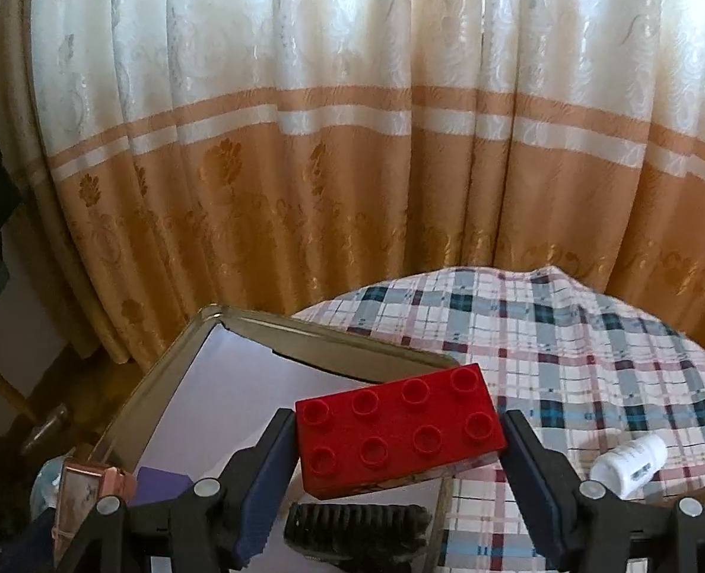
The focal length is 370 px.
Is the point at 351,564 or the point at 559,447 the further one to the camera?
the point at 559,447

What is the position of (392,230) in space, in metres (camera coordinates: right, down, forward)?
(0.059, -0.084, 0.539)

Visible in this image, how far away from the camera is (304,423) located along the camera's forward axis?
0.346 feet

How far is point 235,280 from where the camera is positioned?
2.253 ft

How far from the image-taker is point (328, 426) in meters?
0.104

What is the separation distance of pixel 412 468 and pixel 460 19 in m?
0.476

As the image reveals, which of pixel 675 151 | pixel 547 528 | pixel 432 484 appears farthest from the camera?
pixel 675 151

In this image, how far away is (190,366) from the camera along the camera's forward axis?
0.253m

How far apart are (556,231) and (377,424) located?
0.467 meters

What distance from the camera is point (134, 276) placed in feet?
2.605

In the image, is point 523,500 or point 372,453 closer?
point 523,500

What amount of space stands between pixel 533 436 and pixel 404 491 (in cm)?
13.3

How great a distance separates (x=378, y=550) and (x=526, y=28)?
20.08 inches

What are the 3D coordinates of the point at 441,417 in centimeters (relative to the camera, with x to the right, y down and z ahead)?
(2.6, 3.8, 10.0)

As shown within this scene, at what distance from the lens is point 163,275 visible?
2.778 feet

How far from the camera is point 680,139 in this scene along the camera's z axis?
1.033 feet

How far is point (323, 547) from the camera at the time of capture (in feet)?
0.451

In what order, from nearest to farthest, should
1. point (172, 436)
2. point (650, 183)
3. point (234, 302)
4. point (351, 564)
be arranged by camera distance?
point (351, 564) → point (172, 436) → point (650, 183) → point (234, 302)

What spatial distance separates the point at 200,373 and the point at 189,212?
0.517 meters

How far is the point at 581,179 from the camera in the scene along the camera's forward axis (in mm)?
400

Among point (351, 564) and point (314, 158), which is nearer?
point (351, 564)

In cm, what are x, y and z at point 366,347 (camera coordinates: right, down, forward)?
(0.9, 4.1, 24.6)

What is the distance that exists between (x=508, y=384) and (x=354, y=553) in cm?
17.8
